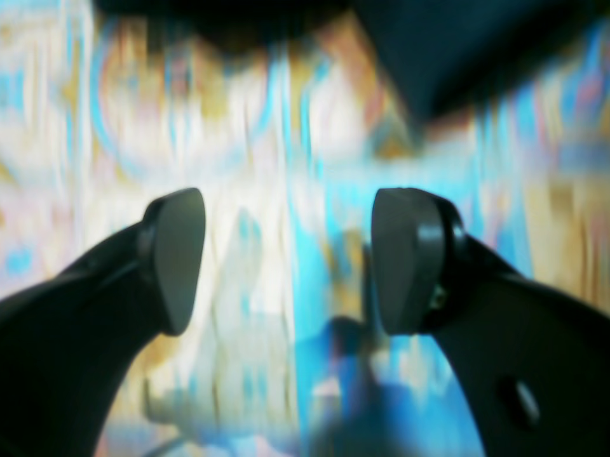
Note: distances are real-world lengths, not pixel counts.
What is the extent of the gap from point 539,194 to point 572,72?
0.194ft

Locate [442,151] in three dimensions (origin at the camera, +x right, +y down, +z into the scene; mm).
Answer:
(60, -34, 153)

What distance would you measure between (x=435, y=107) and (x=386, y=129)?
0.077 feet

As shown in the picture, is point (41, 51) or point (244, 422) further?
point (41, 51)

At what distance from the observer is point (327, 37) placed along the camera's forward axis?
164 millimetres

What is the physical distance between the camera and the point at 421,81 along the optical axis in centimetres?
15.1

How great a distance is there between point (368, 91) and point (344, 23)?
0.04 metres

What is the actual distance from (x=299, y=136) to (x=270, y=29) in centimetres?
5.7

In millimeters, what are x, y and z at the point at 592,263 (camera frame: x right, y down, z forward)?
(117, 14, 140)

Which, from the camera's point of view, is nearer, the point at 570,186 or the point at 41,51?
the point at 570,186

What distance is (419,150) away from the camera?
0.502 feet

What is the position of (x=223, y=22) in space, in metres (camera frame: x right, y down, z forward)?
(-0.040, -0.101, 0.169)

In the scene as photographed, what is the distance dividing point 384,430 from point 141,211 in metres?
0.14

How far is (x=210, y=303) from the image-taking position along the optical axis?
0.15m

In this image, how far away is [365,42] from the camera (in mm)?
162

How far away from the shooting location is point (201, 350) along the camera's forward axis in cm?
14.5

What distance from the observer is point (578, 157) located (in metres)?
0.15

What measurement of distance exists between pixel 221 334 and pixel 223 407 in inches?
1.15

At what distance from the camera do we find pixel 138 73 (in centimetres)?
16.7

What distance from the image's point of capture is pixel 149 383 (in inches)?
5.68
